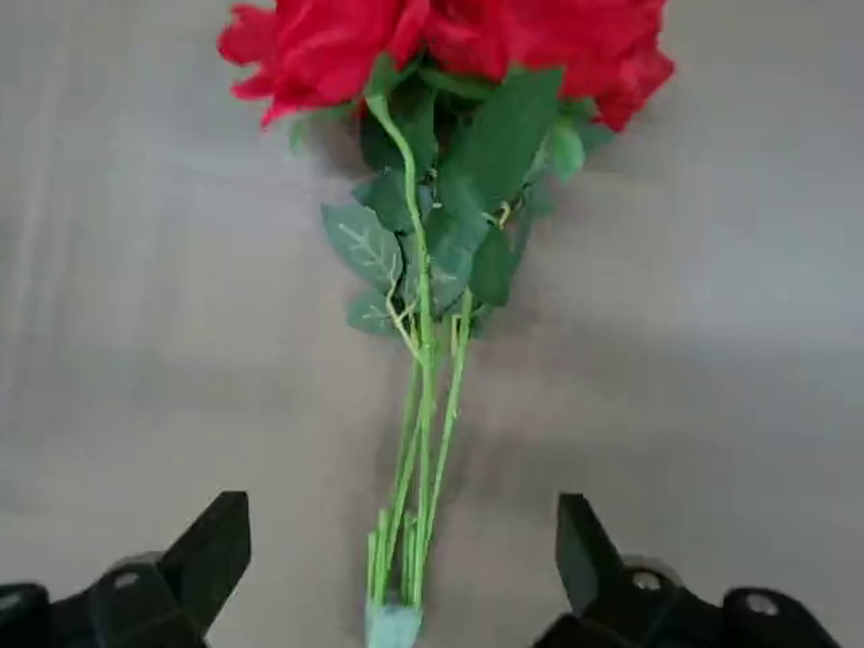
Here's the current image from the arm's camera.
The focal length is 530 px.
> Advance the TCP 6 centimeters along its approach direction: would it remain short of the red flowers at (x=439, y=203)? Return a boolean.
true
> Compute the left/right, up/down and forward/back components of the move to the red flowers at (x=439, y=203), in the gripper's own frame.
0.9 centimeters to the right, 9.9 centimeters up, 10.6 centimeters forward
